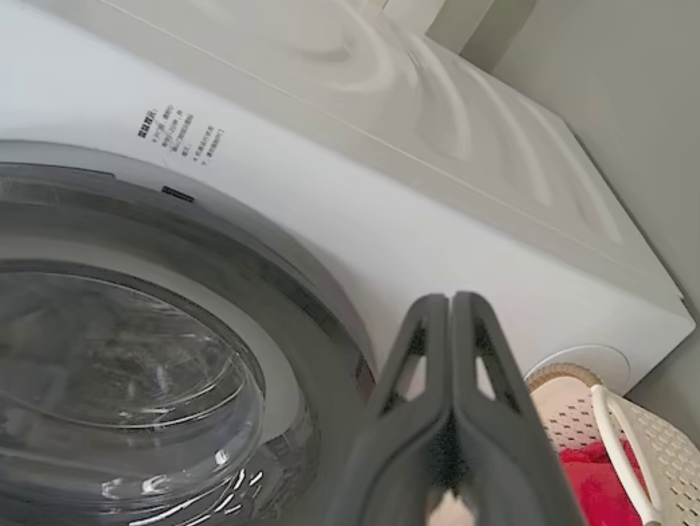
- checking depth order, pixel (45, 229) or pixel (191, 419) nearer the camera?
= pixel (45, 229)
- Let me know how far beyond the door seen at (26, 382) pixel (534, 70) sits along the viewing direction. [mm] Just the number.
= 379
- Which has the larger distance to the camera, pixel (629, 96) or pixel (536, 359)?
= pixel (629, 96)
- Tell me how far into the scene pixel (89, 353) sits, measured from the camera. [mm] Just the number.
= 562
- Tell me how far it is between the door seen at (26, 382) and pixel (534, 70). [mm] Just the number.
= 761
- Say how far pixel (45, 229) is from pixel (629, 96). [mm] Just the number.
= 624
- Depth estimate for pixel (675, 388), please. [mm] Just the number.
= 550
